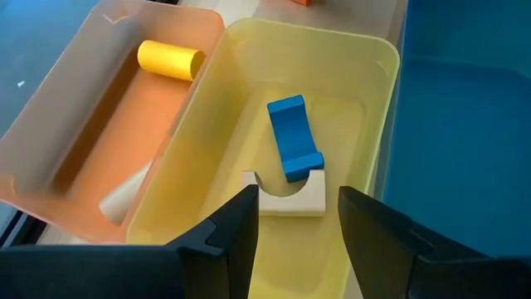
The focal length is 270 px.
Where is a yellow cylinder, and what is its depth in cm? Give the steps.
Pixel: (169, 61)
Edges: (166, 76), (173, 45)
Apparent span = sqrt((173 - 166)^2 + (76 - 45)^2) = 32 px
Actual span ≈ 3.0 cm
Distance = focal length * actual span / apparent span = 270 * 3.0 / 32 = 25.3 cm
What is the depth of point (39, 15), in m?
1.66
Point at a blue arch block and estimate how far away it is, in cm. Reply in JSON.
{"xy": [292, 136], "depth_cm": 20.7}
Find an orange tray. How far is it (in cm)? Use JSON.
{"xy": [91, 142], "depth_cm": 25.8}
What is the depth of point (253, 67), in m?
0.24
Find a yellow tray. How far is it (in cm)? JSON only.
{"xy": [357, 75], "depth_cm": 21.0}
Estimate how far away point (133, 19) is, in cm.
24.9
